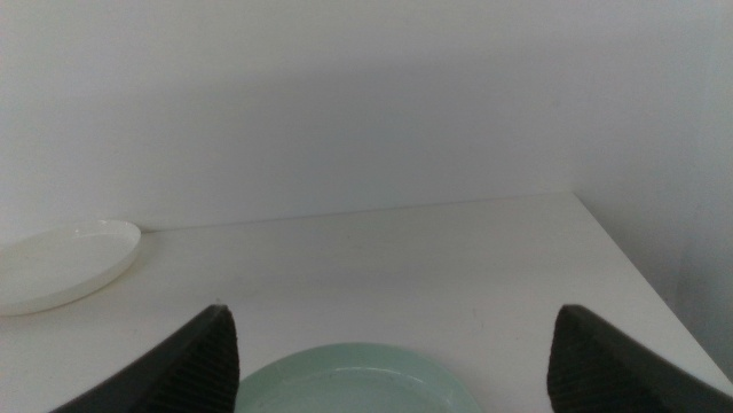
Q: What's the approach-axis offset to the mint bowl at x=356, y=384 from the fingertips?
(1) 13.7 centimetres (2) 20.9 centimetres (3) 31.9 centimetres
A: (2) 20.9 centimetres
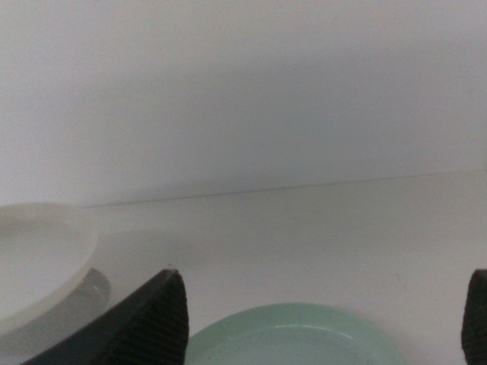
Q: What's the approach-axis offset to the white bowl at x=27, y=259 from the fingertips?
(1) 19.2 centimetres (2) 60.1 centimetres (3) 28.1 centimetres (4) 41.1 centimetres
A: (3) 28.1 centimetres
